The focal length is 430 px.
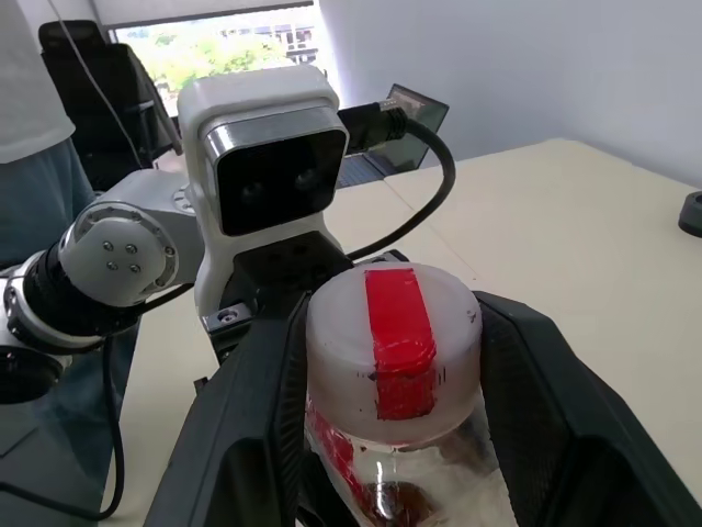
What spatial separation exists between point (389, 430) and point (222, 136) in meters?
0.082

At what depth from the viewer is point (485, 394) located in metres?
0.088

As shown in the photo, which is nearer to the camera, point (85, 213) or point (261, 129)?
point (261, 129)

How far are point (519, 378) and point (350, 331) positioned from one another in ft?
0.102

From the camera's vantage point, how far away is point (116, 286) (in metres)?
0.228

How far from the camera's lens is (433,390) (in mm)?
80

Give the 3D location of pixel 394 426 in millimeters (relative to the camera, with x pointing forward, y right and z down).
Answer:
(84, 10, 31)

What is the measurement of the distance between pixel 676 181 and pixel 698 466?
1.495 feet

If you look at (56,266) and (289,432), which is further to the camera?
(56,266)

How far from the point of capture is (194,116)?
112 mm

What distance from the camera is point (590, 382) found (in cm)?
6.5

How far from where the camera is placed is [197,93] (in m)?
0.113

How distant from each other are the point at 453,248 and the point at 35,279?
40.4 cm

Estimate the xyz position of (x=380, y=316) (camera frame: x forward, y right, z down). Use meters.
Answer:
(0.086, 0.007, 0.010)

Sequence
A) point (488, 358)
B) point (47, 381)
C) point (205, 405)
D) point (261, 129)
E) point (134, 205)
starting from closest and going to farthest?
point (205, 405), point (488, 358), point (261, 129), point (134, 205), point (47, 381)

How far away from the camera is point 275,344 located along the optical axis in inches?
2.88

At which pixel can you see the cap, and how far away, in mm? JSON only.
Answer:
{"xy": [395, 331], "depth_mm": 82}

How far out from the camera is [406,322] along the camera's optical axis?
0.084 metres
